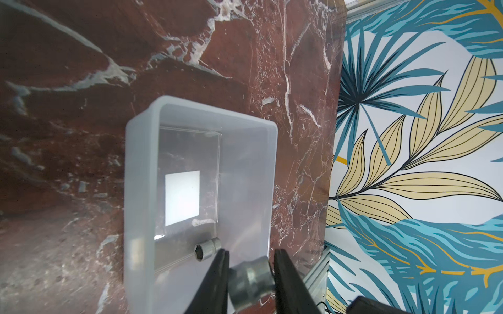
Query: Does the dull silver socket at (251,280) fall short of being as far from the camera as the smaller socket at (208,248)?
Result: yes
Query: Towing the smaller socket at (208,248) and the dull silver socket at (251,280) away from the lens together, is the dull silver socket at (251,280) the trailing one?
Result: yes
